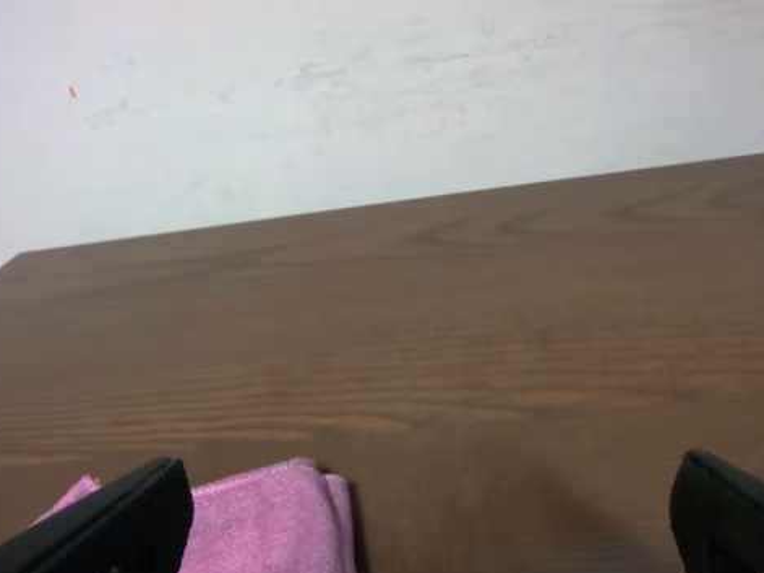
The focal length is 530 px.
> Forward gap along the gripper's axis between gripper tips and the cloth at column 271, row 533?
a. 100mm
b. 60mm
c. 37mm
a
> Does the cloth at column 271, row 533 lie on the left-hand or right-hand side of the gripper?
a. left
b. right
a
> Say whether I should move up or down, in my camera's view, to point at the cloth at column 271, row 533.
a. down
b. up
a
